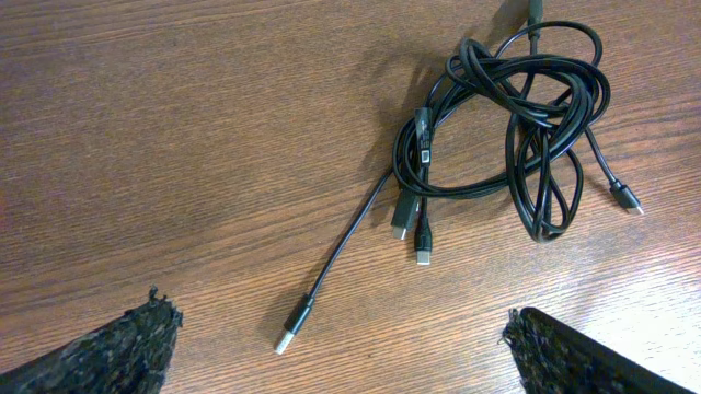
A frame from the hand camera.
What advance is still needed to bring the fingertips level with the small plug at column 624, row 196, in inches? 5.3 inches
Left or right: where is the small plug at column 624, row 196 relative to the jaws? right
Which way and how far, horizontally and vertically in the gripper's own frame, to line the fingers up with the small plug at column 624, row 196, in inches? 7.0 inches right, 1.1 inches down
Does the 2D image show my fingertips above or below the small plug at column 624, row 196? below
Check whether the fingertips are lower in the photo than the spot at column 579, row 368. no
